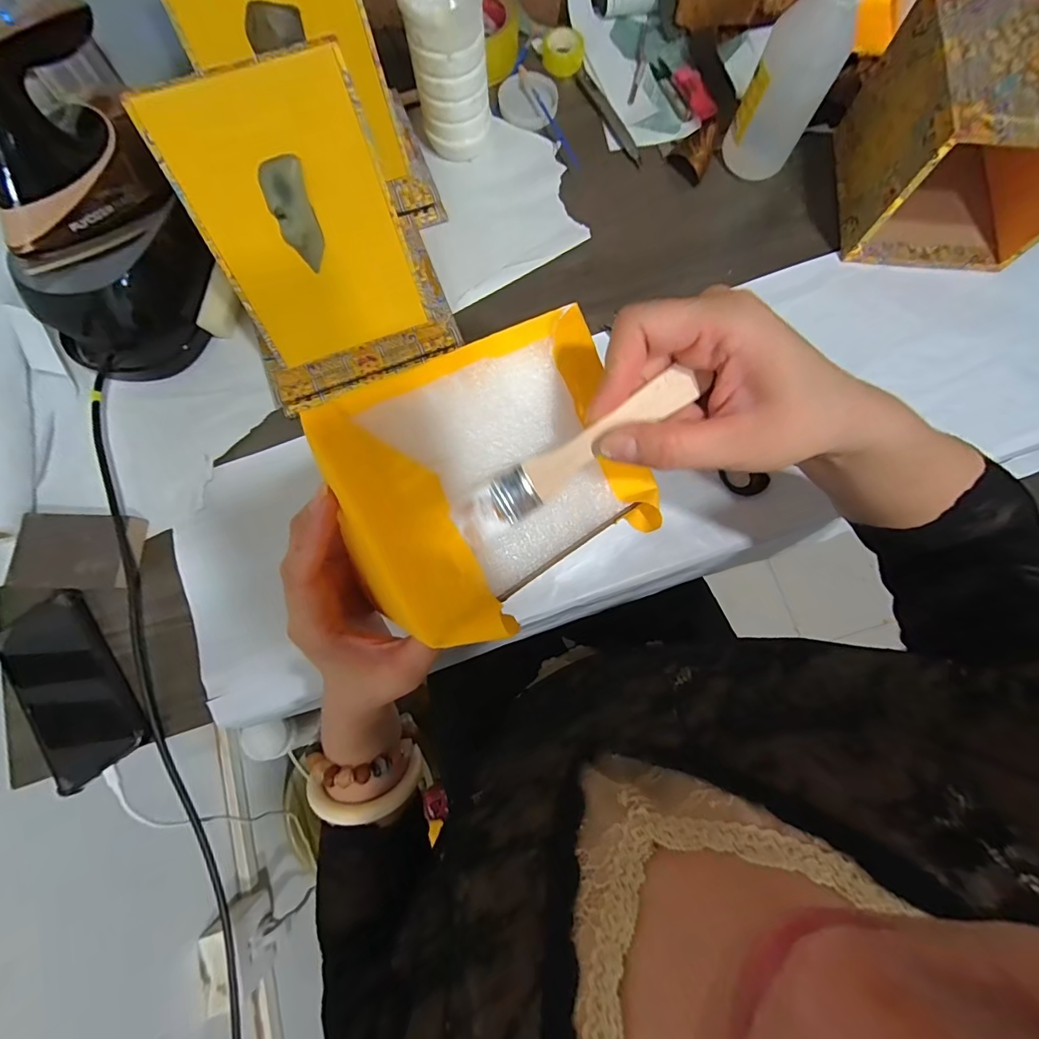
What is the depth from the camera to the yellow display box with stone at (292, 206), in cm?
40.0
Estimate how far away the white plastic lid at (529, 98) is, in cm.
57.1
